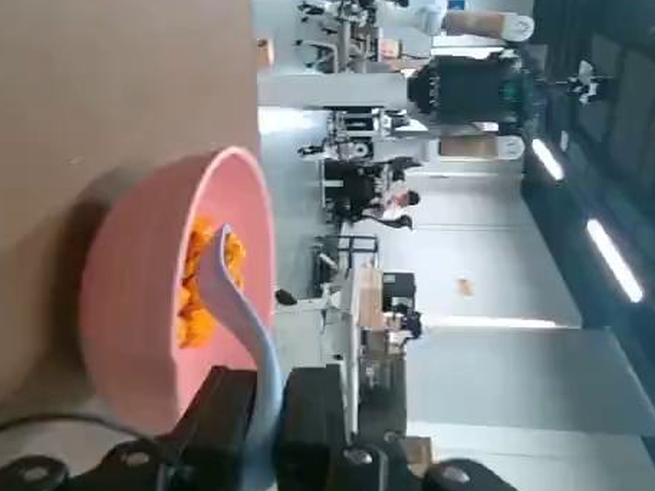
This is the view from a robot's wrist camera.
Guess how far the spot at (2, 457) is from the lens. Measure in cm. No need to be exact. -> about 18 cm
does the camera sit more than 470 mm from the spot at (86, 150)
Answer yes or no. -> no
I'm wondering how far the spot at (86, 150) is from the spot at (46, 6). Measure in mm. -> about 56 mm
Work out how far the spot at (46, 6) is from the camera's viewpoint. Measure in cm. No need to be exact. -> about 19 cm
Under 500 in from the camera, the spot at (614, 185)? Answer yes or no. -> yes
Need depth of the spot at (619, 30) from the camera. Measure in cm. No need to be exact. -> about 630 cm
